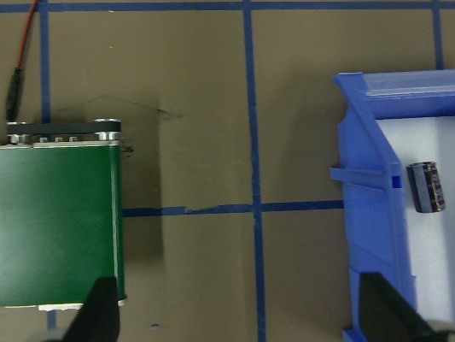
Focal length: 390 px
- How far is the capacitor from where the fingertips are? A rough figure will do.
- 376 mm
